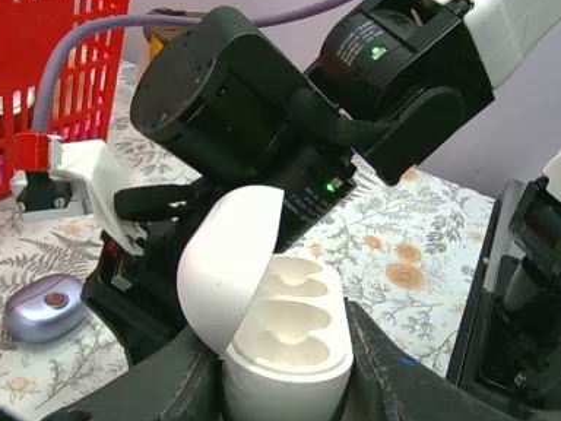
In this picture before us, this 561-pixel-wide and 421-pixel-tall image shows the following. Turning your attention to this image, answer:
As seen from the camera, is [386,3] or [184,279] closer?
[184,279]

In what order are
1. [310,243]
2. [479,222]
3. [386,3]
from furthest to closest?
[479,222], [310,243], [386,3]

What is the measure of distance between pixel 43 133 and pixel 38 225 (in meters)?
0.279

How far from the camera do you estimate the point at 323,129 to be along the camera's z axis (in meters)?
0.273

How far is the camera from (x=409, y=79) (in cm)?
27.0

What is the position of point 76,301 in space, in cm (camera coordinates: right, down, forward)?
(-15.2, 6.9, 42.8)

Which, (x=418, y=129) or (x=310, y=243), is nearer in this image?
(x=418, y=129)

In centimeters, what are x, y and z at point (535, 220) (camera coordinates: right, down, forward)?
(20.7, 0.8, 45.9)

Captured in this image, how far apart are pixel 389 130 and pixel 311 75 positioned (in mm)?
70

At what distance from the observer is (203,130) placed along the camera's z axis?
0.843 ft

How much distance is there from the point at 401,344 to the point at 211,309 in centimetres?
41.6

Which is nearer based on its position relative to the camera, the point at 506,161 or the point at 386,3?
the point at 386,3

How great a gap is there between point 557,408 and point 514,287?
109mm

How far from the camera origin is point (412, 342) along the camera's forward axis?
488mm

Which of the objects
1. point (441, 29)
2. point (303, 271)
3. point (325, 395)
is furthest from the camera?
point (441, 29)

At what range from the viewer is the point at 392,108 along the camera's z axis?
274 mm

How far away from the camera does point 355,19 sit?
0.304 meters

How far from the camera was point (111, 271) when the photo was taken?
0.301 m

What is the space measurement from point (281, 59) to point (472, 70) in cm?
9.5

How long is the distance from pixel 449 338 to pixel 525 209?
0.130m

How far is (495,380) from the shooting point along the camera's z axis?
460 millimetres

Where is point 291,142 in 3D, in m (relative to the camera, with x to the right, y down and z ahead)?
(0.006, -0.033, 0.285)

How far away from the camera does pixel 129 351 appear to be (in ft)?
1.032
